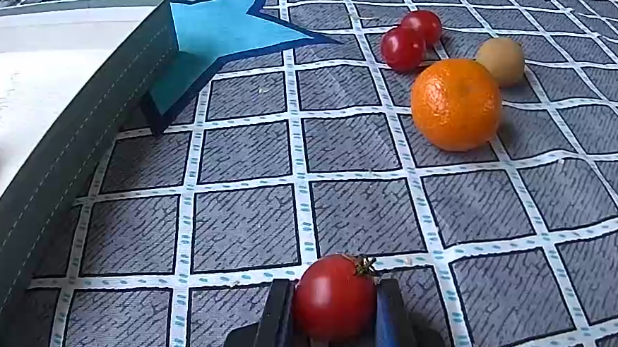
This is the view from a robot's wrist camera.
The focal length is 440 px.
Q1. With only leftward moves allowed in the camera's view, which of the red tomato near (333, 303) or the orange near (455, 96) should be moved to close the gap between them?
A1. the orange

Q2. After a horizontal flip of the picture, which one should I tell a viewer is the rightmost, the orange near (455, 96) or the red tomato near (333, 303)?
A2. the red tomato

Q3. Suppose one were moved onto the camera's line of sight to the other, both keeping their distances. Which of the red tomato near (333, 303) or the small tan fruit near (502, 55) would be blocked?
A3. the small tan fruit

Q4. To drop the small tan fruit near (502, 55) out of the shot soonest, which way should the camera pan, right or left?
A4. left

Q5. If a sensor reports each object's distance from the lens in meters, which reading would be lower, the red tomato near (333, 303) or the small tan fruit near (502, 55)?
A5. the red tomato

